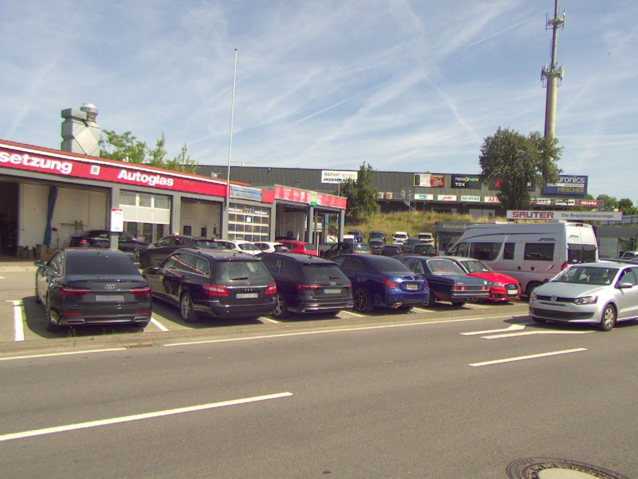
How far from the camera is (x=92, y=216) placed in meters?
28.4

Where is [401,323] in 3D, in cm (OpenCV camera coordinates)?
(173, 173, 1075)

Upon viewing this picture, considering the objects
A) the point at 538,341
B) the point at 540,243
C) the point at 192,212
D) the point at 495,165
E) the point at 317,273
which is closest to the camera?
the point at 538,341

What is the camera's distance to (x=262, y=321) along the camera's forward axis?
32.8 feet

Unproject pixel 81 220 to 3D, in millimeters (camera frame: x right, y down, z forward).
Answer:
(-13613, -1050, 27831)

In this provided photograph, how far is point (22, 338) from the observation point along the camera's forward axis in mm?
7495

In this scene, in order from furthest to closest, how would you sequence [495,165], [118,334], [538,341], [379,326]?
[495,165]
[379,326]
[538,341]
[118,334]

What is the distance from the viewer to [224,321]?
974 centimetres

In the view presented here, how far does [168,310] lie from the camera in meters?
11.2

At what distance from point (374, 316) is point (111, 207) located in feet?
51.9

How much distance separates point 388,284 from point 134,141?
131ft

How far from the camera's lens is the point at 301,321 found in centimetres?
1031

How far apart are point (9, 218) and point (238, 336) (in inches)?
965

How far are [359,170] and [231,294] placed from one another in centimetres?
6636

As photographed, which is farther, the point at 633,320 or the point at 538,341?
the point at 633,320

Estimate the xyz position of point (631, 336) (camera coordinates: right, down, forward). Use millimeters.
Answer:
(5917, 1786, 9919)

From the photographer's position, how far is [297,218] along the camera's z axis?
43.2m

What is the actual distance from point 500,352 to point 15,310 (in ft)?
30.7

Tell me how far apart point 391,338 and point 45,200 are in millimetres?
23575

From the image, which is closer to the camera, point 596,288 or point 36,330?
point 36,330

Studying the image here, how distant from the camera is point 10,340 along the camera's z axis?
7.35 meters

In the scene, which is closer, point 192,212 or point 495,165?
point 192,212

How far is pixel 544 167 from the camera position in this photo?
218 feet
